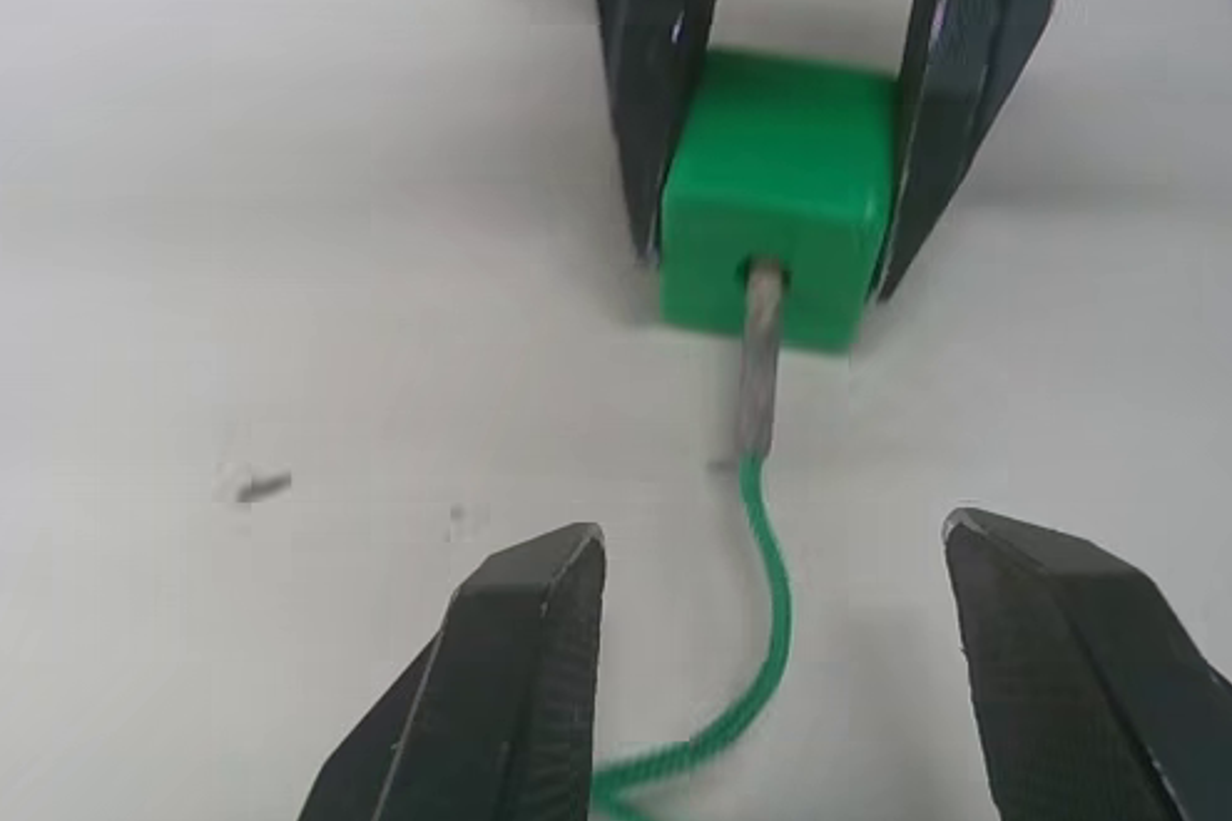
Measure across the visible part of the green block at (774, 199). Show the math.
Physical span ≈ 2.8 cm
Endpoints: (668, 181), (886, 218)
Apparent span = sqrt((886 - 668)^2 + (218 - 181)^2) = 221 px
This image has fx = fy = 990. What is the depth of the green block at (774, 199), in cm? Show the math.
Distance = focal length * physical span / apparent span = 990 * 2.8 / 221 = 12.5 cm
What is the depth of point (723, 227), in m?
0.125
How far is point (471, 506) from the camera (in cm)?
12.5
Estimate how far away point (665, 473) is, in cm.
12.8
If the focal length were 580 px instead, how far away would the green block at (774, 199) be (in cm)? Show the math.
Distance = focal length * physical span / apparent span = 580 * 2.8 / 221 = 7.3 cm
